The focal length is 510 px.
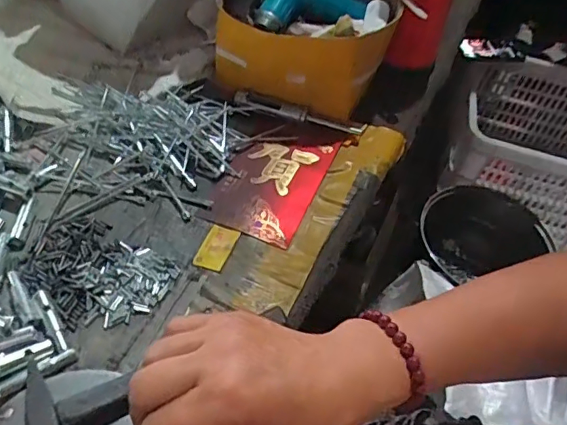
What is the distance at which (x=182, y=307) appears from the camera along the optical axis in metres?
0.39

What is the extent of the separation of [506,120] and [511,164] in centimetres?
40.7

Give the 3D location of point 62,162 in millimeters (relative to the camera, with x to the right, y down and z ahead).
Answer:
(-205, -47, 468)

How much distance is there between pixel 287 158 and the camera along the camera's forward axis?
1.642ft

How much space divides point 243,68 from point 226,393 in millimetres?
364

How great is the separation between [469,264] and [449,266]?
0.268 feet

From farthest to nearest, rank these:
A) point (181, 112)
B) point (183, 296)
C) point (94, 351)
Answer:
point (181, 112)
point (183, 296)
point (94, 351)

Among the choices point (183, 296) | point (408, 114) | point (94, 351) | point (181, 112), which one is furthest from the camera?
point (408, 114)

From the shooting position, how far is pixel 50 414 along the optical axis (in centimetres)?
30.5

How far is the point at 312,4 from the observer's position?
0.55 metres

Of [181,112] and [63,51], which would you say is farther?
[63,51]

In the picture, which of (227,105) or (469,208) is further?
(469,208)

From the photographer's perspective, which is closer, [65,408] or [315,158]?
[65,408]

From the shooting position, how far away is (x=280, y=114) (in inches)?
20.90

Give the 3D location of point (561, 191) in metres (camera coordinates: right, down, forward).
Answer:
(0.604, -0.046, 1.131)

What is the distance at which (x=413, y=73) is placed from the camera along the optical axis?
0.63 m

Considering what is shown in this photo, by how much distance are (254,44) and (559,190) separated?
89.6 centimetres

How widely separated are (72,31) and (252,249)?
39.2cm

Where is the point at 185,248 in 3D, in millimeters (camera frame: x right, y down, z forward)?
(-80, 30, 420)

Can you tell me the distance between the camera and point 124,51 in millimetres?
608

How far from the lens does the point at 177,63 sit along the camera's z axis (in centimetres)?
59.2

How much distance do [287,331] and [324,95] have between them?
0.28m

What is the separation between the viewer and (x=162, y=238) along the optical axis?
428mm
